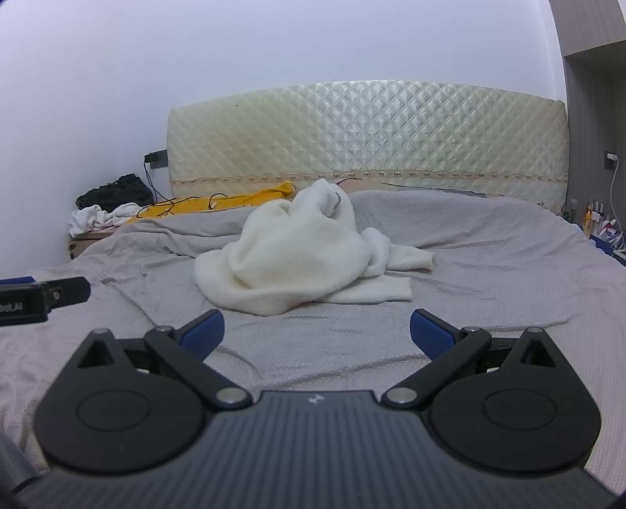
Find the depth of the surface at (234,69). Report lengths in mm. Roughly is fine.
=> About 1080 mm
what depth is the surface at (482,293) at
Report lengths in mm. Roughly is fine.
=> About 415 mm
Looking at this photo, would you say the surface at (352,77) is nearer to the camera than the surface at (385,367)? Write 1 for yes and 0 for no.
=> 0
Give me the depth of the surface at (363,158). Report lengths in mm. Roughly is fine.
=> About 1044 mm
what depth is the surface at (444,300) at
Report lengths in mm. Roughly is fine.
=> About 411 mm
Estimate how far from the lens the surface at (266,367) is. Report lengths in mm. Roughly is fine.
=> About 309 mm
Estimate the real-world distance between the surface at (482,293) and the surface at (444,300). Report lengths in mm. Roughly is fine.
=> About 75 mm
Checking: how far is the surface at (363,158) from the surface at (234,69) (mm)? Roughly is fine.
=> About 713 mm
